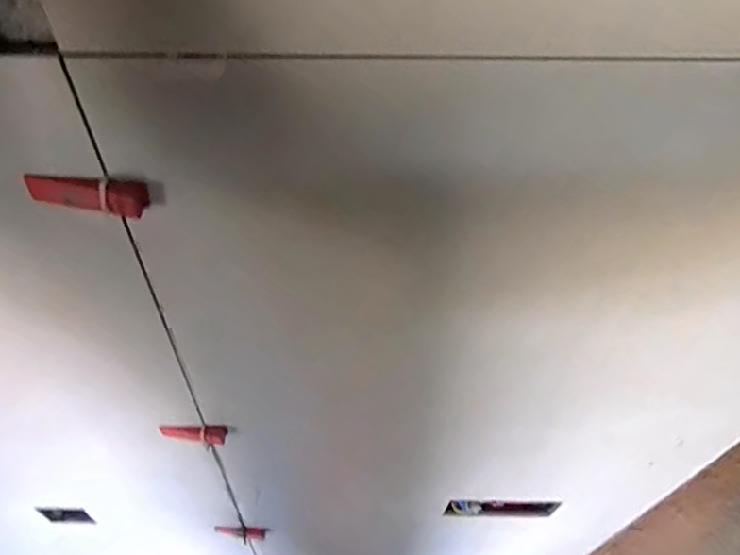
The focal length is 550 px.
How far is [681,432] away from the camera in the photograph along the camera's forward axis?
2.082ft

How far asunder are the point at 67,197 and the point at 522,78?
0.31 meters

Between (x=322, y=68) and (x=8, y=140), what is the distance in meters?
0.21

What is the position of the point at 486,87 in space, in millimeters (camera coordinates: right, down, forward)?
(81, -133, 391)

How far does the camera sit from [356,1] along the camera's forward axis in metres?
0.58

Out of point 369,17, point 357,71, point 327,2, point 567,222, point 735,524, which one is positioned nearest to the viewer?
point 357,71

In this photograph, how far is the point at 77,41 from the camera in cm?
29.6

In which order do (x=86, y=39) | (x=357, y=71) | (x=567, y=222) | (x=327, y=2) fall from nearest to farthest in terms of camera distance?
(x=86, y=39), (x=357, y=71), (x=567, y=222), (x=327, y=2)

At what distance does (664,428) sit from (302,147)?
50.5cm

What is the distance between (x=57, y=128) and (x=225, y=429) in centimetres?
37.5

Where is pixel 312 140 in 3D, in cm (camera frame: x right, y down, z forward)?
(-4.3, -10.2, 40.9)

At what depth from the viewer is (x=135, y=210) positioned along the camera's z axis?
350 millimetres

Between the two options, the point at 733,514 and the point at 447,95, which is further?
the point at 733,514

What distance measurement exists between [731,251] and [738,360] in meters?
0.16

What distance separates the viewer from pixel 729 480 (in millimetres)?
711

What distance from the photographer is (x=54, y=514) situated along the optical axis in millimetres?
809

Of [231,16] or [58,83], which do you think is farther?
[231,16]

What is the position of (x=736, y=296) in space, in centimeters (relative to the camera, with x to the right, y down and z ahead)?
(29.3, 1.6, 46.4)

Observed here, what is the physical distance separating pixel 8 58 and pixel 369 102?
0.742 ft

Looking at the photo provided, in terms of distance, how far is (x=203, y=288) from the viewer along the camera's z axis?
1.545 ft

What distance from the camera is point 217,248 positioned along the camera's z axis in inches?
17.67

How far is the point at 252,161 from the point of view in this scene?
403mm

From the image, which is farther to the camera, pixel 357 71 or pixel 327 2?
pixel 327 2
